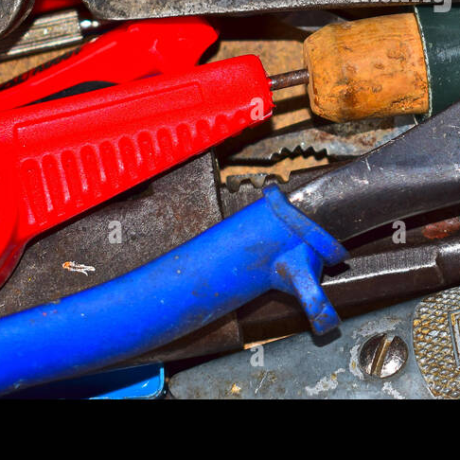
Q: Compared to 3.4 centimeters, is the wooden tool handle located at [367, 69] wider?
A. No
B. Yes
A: A
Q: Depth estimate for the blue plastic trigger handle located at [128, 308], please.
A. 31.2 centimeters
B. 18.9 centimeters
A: A
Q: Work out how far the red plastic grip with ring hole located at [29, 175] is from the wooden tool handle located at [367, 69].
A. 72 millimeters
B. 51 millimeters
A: A
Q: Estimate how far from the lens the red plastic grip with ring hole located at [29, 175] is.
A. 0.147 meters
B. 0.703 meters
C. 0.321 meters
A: C
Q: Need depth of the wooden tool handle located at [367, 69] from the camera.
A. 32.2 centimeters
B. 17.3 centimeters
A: A
